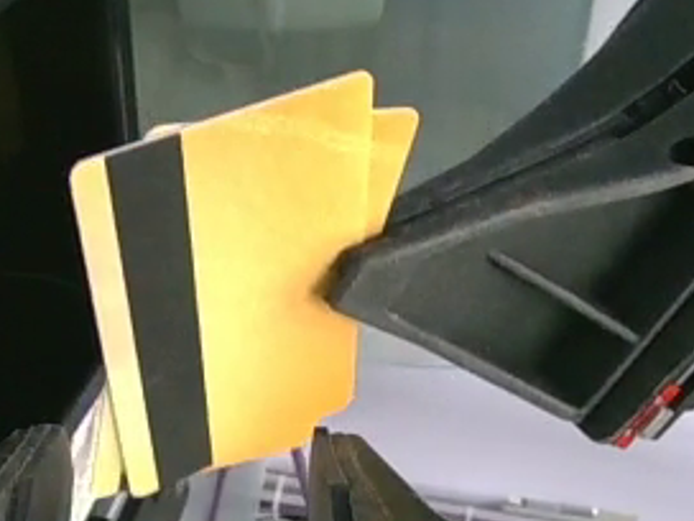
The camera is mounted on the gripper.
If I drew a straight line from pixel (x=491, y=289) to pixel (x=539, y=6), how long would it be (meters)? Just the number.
0.11

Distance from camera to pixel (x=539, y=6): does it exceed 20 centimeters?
Yes

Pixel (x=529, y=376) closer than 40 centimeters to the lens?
Yes

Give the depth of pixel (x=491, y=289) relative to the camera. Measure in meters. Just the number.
0.22

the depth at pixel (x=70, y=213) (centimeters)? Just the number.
28

